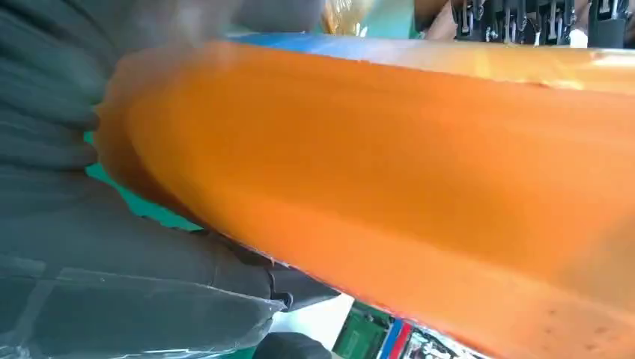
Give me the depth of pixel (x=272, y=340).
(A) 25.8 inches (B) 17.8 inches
A
